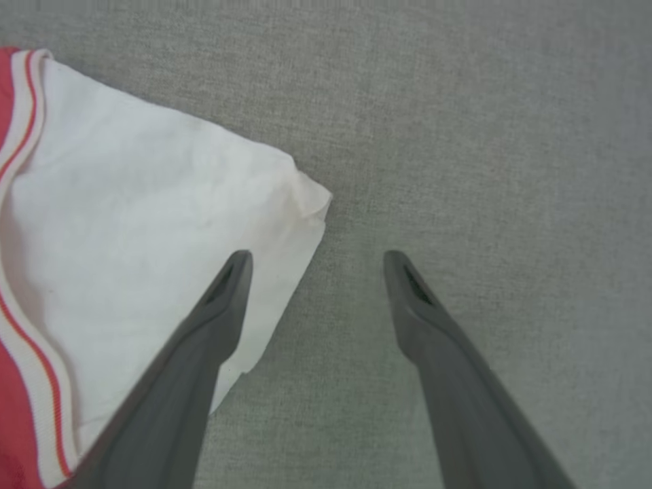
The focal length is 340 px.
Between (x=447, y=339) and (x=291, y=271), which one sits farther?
(x=291, y=271)

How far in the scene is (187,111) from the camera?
134 mm

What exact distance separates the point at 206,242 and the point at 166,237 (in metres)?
0.02

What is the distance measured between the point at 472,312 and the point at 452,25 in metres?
0.14

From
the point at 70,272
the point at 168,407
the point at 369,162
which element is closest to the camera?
the point at 168,407

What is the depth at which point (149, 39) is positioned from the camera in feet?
0.43

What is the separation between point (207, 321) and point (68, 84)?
0.366 ft

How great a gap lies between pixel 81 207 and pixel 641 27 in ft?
1.02

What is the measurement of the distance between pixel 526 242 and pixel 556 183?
0.119 ft

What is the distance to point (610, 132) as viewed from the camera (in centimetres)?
18.0

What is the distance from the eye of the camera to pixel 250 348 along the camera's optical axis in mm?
141

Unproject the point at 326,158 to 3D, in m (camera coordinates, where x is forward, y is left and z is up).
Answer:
(0.146, 0.000, 0.038)

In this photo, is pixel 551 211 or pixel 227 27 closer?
pixel 227 27

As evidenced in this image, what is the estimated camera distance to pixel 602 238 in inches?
7.04

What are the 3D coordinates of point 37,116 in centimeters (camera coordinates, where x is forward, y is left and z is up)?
(11.5, 10.8, 4.8)

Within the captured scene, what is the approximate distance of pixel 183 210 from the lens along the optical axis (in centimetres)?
12.8

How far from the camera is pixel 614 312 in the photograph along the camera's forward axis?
18.1 cm

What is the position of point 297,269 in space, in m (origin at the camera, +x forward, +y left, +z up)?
(0.143, 0.013, -0.011)

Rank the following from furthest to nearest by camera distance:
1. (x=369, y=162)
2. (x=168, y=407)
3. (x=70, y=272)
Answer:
(x=369, y=162) → (x=70, y=272) → (x=168, y=407)

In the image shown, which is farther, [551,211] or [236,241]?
[551,211]

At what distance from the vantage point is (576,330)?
17.6cm

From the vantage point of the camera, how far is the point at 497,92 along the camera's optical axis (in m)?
0.17

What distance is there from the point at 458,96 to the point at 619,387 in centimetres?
18.2
